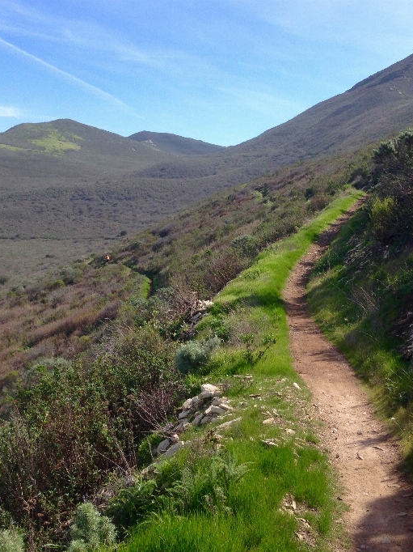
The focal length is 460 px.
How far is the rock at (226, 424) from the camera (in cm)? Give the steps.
Opposite edges: (215, 429), (241, 419)
Real size ≈ 32.0 cm
Size in pixels = sqrt((241 - 215)^2 + (429 - 419)^2) = 28 px
Distance from the camera = focal length * real size / size in pixels = 460 * 32.0 / 28 = 525.7 cm
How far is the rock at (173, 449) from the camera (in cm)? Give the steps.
Opposite edges: (181, 441), (165, 458)
Real size ≈ 25.7 cm
Size in pixels = sqrt((181 - 165)^2 + (458 - 441)^2) = 23 px
Distance from the camera = focal length * real size / size in pixels = 460 * 25.7 / 23 = 514.0 cm
